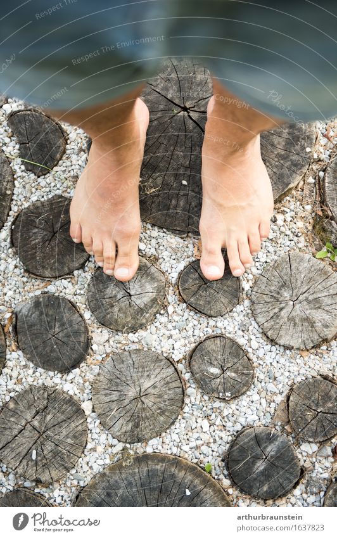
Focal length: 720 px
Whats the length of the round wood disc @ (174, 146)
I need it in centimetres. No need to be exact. Around 24 cm.
